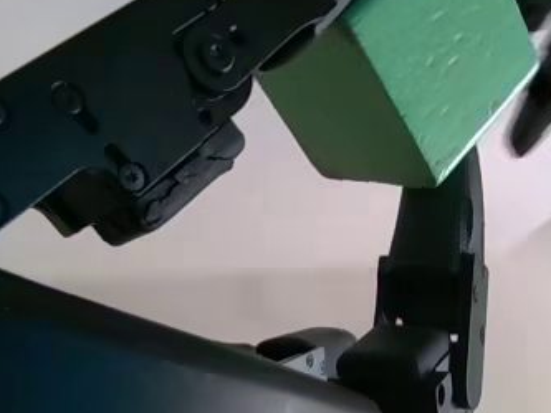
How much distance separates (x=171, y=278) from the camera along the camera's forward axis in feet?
2.481

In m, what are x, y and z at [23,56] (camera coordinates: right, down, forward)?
(-0.160, -0.095, 0.434)

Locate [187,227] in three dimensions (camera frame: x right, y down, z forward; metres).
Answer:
(-0.087, 0.021, 0.664)

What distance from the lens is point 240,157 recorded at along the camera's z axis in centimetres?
57.7

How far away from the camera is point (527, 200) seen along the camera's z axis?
0.742 metres

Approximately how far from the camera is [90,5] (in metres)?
0.410

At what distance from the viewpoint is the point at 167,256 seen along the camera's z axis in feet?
2.328

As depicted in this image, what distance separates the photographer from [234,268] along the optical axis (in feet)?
2.531

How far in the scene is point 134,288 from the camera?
735mm

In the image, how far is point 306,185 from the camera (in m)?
0.644

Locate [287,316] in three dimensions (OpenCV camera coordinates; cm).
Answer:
(1.5, 13.5, 79.5)

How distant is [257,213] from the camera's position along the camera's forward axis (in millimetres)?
669
